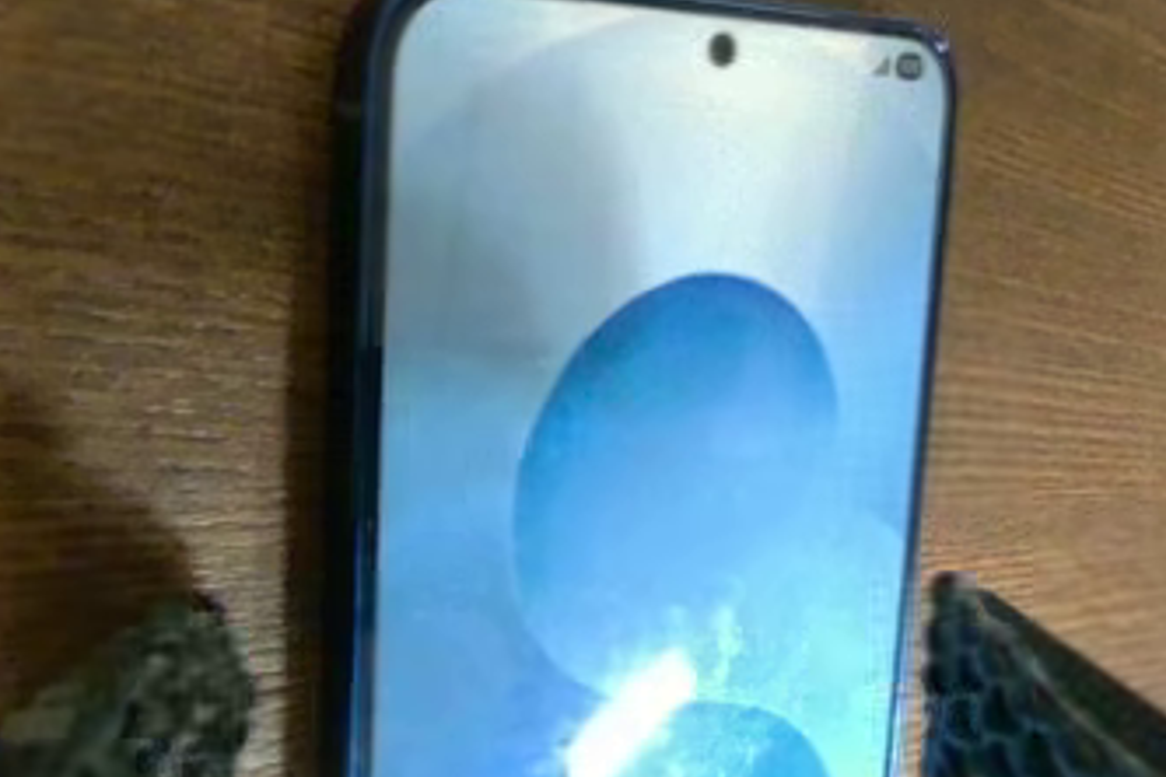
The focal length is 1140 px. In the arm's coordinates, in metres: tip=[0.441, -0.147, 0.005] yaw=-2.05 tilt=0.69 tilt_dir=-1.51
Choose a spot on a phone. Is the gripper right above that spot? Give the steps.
Phone: at (639, 425)
Spot straight below the gripper: (496, 597)
Error right in the picture ≈ 0.017 m
Error up in the picture ≈ 0.013 m
Picture right, in the arm's axes = (cos(yaw), sin(yaw)) = (cos(-2.05), sin(-2.05)) = (-0.461, -0.887)
Picture up, in the arm's axes = (-sin(yaw), cos(yaw)) = (0.887, -0.461)
Move = error right * picture right + error up * picture up = 0.017 * (-0.461, -0.887) + 0.013 * (0.887, -0.461) = (0.004, -0.021) m
Goal = tip + move = (0.441, -0.147) + (0.004, -0.021) = (0.445, -0.168) m
Distance to move = sqrt(0.004^2 + (-0.021)^2) = 0.021 m
Lined up (within 0.02 m)? 0.021 >= 0.02, so no
